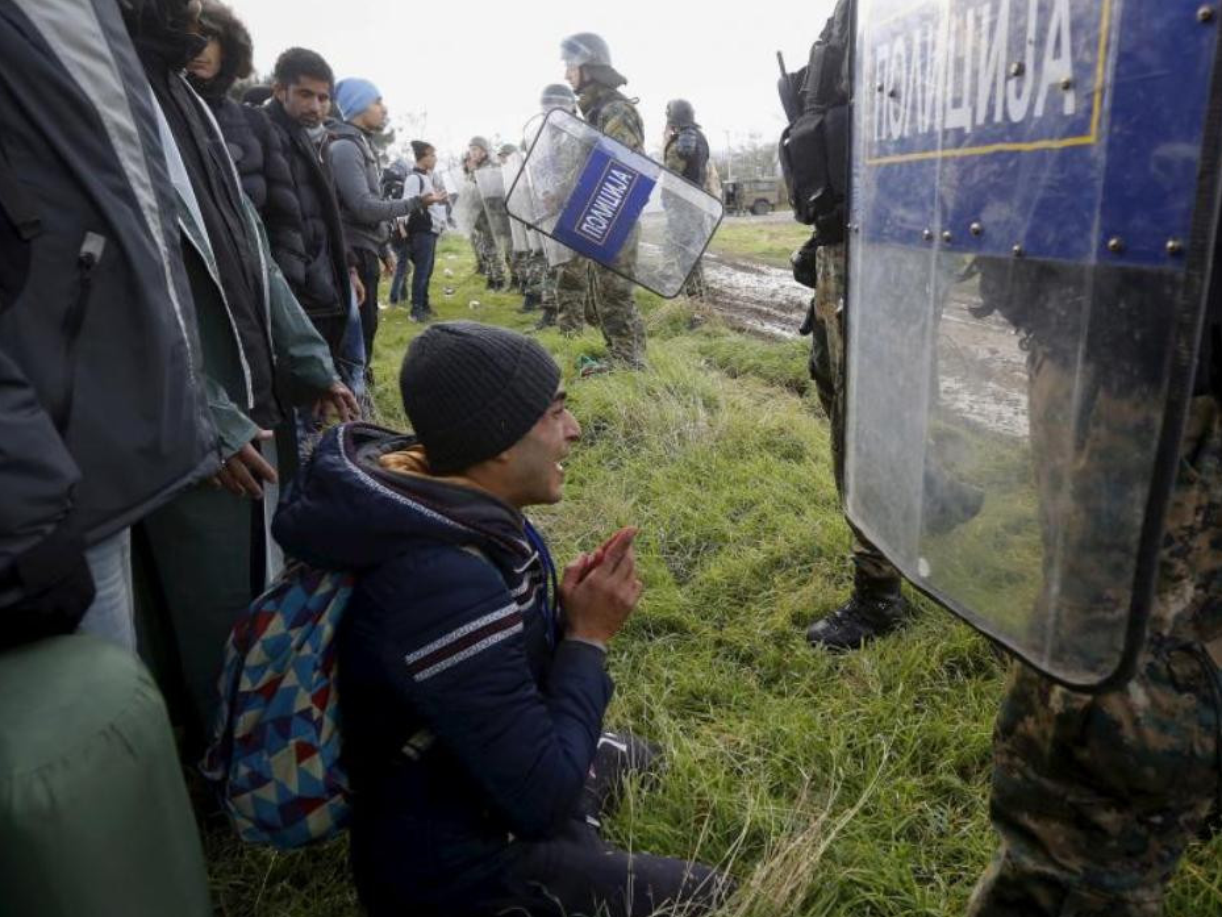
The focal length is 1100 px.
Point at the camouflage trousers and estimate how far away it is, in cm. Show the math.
Position in the image: (837, 396)
Edge pixels: (818, 247), (872, 583)
Apparent size = √((872 − 818)² + (583 − 247)²) = 340 px
Physical size ≈ 76.0 cm
Distance from the camera = focal length × physical size / apparent size = 1100 × 76.0 / 340 = 245.9 cm
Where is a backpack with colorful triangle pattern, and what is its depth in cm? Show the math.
Position in the image: (282, 712)
Edge pixels: (272, 845), (293, 565)
Apparent size = √((293 − 272)² + (845 − 565)²) = 281 px
Physical size ≈ 37.3 cm
Distance from the camera = focal length × physical size / apparent size = 1100 × 37.3 / 281 = 146.0 cm
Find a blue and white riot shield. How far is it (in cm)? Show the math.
Position in the image: (613, 204)
Edge pixels: (528, 153), (701, 255)
Apparent size = √((701 − 528)² + (255 − 153)²) = 201 px
Physical size ≈ 71.8 cm
Distance from the camera = focal length × physical size / apparent size = 1100 × 71.8 / 201 = 392.9 cm
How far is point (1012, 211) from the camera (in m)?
1.171
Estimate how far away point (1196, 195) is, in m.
1.014
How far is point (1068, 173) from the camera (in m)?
1.103
